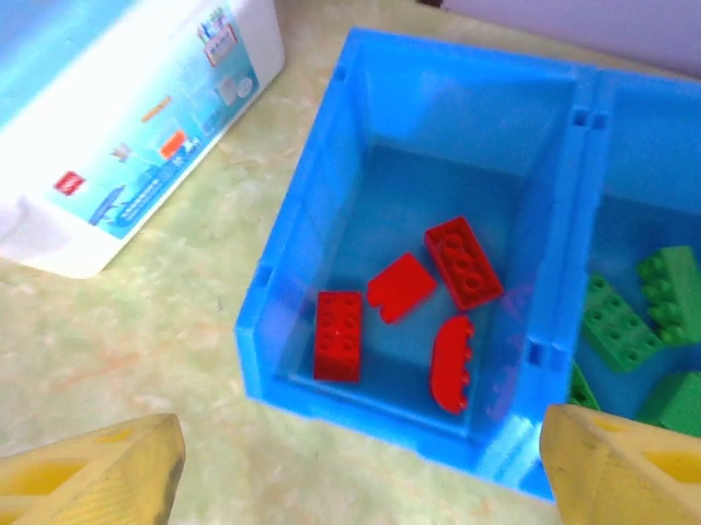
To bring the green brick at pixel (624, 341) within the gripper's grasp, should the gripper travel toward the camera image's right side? yes
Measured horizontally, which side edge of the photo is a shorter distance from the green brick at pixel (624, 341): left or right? right
